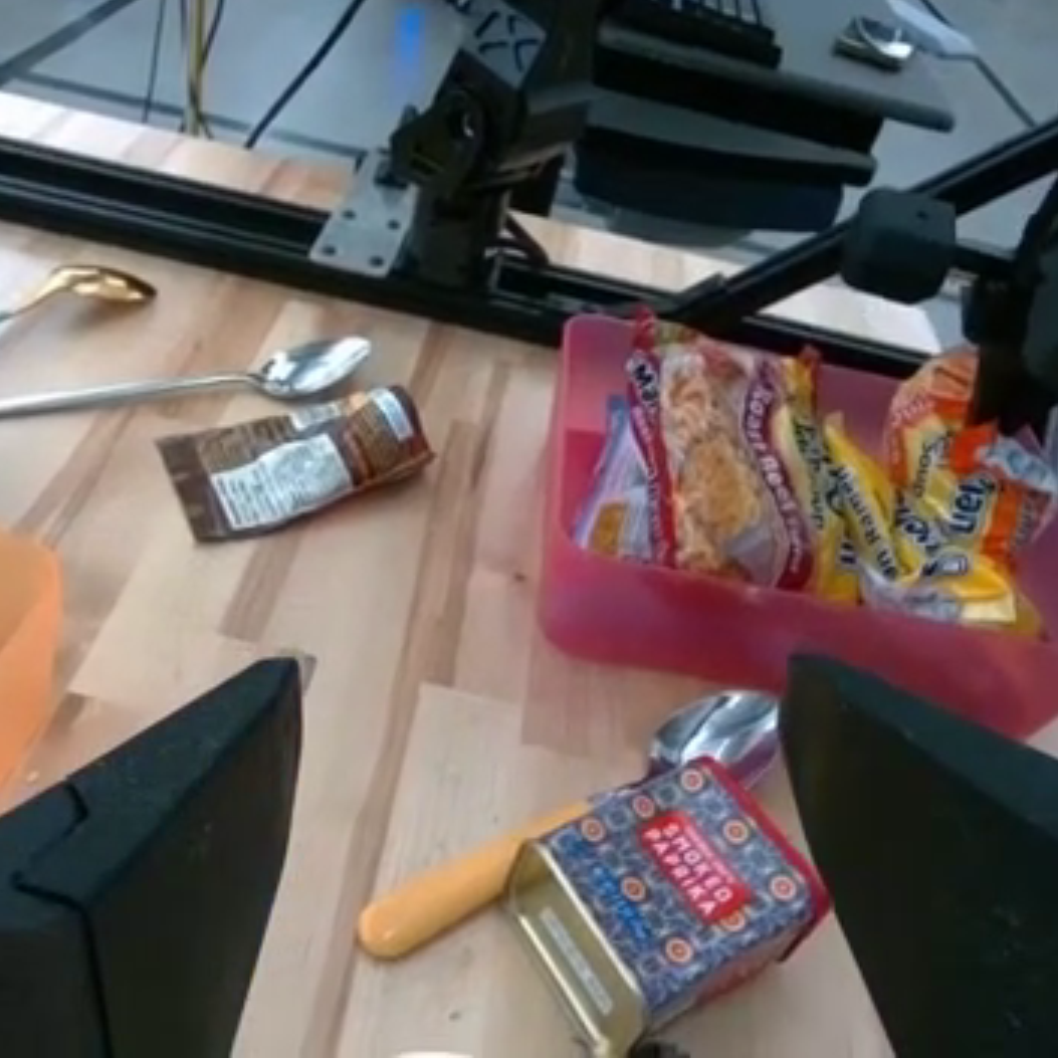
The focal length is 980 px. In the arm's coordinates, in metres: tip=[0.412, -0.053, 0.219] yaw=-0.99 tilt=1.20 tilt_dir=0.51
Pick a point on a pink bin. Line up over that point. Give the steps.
Pink bin: pixel (694, 625)
Going straight down, the gripper lands: below the image
Gap right in the image ≈ 0.124 m
Gap up in the image ≈ 0.206 m
Image right, in the arm's axes = (cos(yaw), sin(yaw)) = (cos(-0.99), sin(-0.99)) = (0.549, -0.836)
Image up, in the arm's axes = (-sin(yaw), cos(yaw)) = (0.836, 0.549)
Move = gap right · image right + gap up · image up = 0.124 · (0.549, -0.836) + 0.206 · (0.836, 0.549) = (0.240, 0.009) m
Target = tip + move = (0.412, -0.053) + (0.240, 0.009) = (0.652, -0.044) m
Length of the move = √(0.240² + 0.009²) = 0.240 m
Lined up already (within 0.02 m)? 0.240 ≥ 0.02, so no
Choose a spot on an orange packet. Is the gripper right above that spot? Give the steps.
Orange packet: pixel (941, 453)
Going straight down, the gripper lands: below the image
Gap right in the image ≈ 0.232 m
Gap up in the image ≈ 0.276 m
Image right, in the arm's axes = (cos(yaw), sin(yaw)) = (cos(-0.99), sin(-0.99)) = (0.549, -0.836)
Image up, in the arm's axes = (-sin(yaw), cos(yaw)) = (0.836, 0.549)
Move = gap right · image right + gap up · image up = 0.232 · (0.549, -0.836) + 0.276 · (0.836, 0.549) = (0.358, -0.042) m
Target = tip + move = (0.412, -0.053) + (0.358, -0.042) = (0.770, -0.095) m
Length of the move = √(0.358² + (-0.042)²) = 0.360 m
Lined up (within 0.02 m)? 0.360 ≥ 0.02, so no
